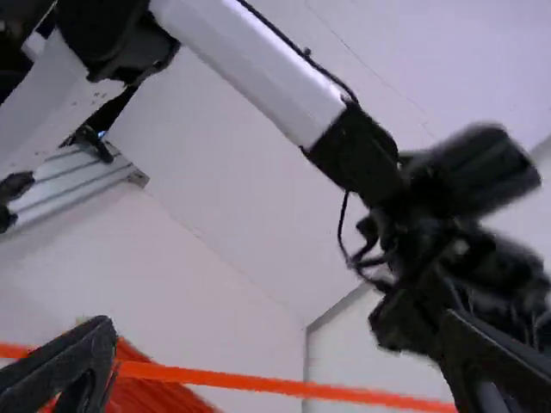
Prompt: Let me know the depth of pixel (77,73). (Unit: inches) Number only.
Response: 11.4

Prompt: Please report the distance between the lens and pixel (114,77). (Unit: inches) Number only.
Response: 12.3

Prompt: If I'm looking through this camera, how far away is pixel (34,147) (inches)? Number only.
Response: 13.3

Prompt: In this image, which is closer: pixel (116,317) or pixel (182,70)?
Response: pixel (116,317)

